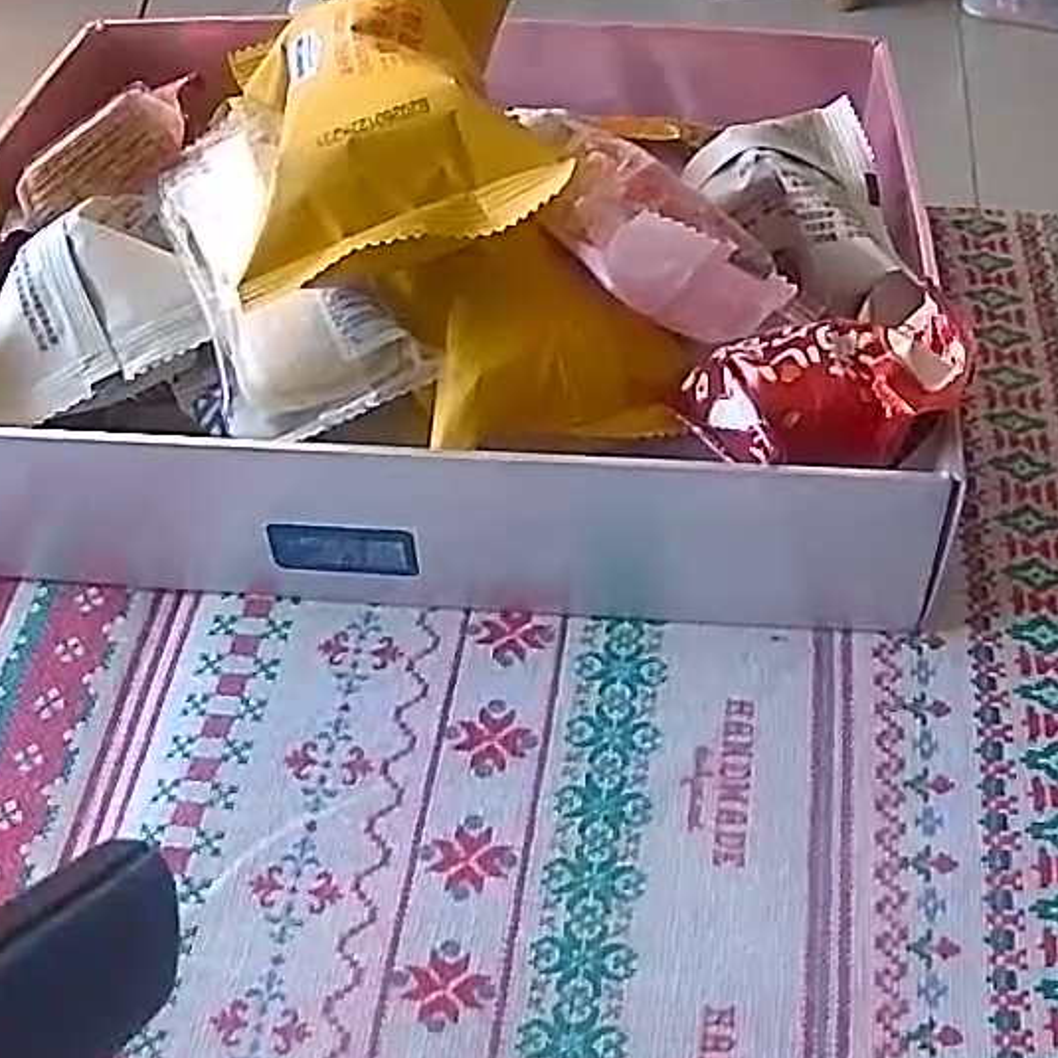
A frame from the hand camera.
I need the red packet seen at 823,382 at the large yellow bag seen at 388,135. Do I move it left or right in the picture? left
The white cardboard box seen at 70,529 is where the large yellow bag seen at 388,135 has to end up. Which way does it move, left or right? left
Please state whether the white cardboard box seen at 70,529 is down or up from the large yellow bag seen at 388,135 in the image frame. down
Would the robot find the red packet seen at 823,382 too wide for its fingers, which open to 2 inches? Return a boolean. false
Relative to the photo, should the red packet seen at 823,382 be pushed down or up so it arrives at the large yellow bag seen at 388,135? up
